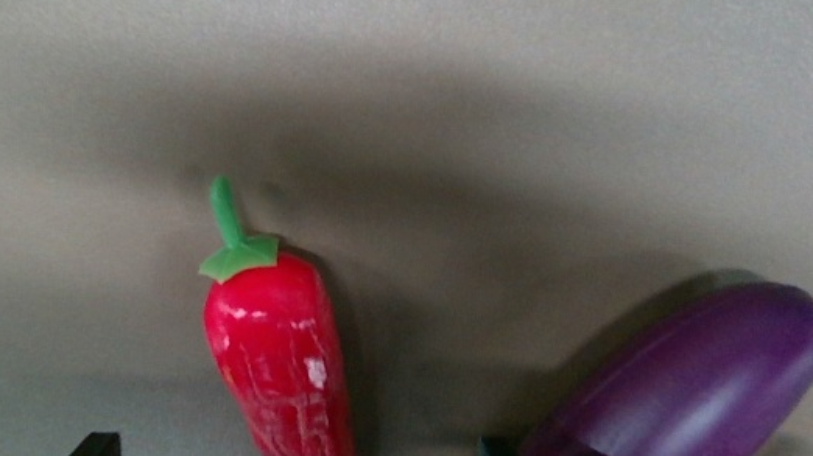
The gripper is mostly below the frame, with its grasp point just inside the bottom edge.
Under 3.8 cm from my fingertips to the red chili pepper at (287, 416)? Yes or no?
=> Yes
